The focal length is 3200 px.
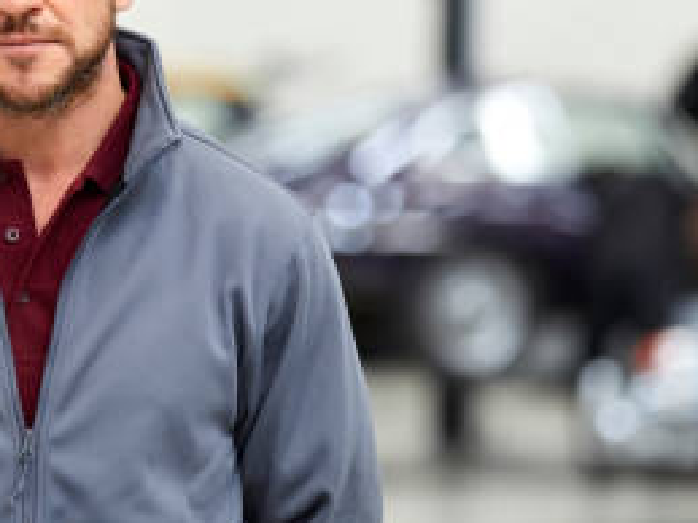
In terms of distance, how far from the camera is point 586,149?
20.0m

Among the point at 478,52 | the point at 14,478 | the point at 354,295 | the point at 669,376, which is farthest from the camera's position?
the point at 478,52

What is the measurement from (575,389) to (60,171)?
17069 mm

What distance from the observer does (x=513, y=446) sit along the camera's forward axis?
19.3m

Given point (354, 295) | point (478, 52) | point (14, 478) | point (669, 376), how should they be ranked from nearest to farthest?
1. point (14, 478)
2. point (669, 376)
3. point (354, 295)
4. point (478, 52)

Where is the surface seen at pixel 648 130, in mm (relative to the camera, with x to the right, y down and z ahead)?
(1917, -837, 20492)

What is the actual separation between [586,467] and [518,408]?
715 cm

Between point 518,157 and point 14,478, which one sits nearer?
point 14,478

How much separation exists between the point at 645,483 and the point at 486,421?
4.13m

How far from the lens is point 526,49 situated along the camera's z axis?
2722cm

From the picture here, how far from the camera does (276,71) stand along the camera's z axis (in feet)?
92.7

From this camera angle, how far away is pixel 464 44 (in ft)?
72.1

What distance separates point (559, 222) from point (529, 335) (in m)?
0.72

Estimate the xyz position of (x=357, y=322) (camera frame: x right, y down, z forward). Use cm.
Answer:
(5, 38, 2035)

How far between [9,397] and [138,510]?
18 cm

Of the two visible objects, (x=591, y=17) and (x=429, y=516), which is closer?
(x=429, y=516)

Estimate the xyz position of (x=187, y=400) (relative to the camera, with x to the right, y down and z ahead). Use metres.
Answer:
(-0.18, 0.15, 3.48)

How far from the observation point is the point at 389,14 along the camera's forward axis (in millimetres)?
28023

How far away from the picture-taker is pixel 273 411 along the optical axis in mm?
3585

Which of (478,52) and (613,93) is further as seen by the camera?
(478,52)

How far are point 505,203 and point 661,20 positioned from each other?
7308 millimetres

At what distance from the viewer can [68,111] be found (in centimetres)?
353

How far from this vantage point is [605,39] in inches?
1052
